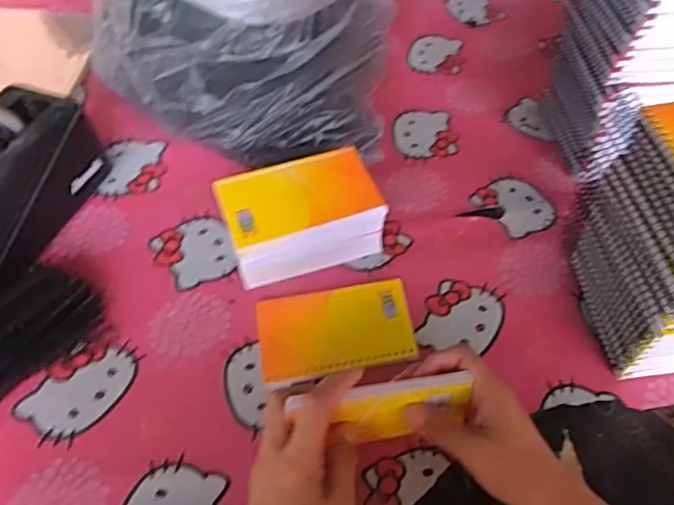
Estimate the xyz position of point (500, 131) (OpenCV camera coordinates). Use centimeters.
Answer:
(19.5, -14.3, 68.3)

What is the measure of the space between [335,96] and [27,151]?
0.28 m

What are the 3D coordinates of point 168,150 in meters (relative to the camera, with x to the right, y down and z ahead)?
(-0.177, -0.111, 0.684)

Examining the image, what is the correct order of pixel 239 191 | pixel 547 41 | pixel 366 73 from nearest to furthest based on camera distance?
pixel 239 191 < pixel 366 73 < pixel 547 41

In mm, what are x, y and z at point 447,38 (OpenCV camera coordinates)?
(152, -290, 794)

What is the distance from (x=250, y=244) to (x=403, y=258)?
0.490 ft

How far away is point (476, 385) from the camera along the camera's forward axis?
414 mm

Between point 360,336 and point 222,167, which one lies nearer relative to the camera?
point 360,336

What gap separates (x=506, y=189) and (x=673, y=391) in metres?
0.26

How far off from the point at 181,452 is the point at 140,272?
7.25 inches

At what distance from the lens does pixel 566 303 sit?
0.53 meters

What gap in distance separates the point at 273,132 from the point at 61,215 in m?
0.21

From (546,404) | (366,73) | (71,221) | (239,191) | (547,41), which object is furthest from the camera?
(547,41)

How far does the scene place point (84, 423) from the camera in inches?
19.79

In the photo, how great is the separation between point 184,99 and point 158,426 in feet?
0.99

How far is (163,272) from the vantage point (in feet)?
1.93

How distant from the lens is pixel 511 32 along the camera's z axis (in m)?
0.80

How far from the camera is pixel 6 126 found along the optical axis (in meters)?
0.58

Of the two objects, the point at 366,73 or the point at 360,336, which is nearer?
the point at 360,336

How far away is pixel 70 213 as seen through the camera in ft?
2.06

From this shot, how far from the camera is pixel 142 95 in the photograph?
0.61 metres

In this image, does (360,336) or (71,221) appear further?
(71,221)

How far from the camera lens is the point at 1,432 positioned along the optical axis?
50.1 cm
